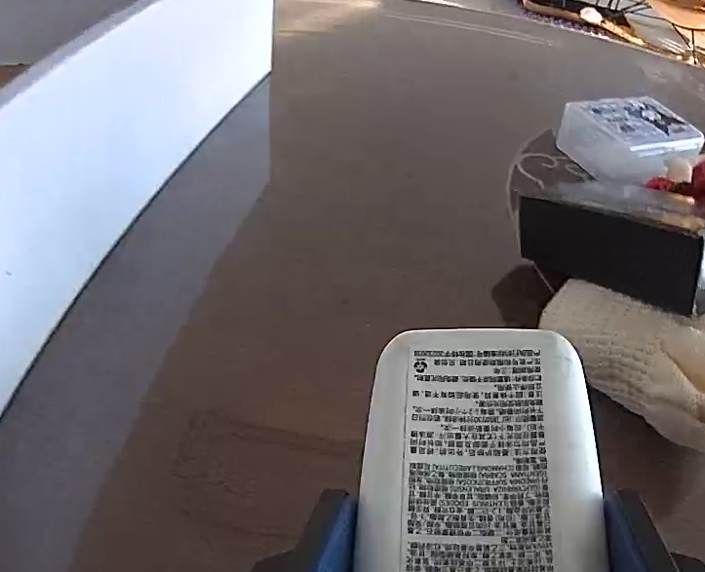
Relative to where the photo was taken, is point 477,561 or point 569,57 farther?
point 569,57

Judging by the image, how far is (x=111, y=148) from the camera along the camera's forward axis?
247mm

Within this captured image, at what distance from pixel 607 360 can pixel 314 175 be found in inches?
7.41

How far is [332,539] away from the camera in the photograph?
9.9 cm

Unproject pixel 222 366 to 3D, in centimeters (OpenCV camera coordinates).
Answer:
(-5.0, 3.0, 22.6)

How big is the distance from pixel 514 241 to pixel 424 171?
0.07 meters

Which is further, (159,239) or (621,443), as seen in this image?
(159,239)

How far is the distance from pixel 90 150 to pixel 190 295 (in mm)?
77

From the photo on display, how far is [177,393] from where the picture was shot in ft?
0.71

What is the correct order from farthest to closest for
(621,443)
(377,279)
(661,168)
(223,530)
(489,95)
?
1. (489,95)
2. (661,168)
3. (377,279)
4. (621,443)
5. (223,530)

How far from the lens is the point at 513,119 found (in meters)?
0.39

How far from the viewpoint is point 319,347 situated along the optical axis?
235mm

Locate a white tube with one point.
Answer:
(481, 545)

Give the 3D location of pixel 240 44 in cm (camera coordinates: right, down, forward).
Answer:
(-7.4, -15.0, 35.0)

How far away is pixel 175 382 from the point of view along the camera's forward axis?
8.66 inches

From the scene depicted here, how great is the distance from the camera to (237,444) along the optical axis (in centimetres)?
20.1

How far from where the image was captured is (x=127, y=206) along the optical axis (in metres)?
0.28

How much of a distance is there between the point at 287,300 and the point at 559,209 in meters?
0.12
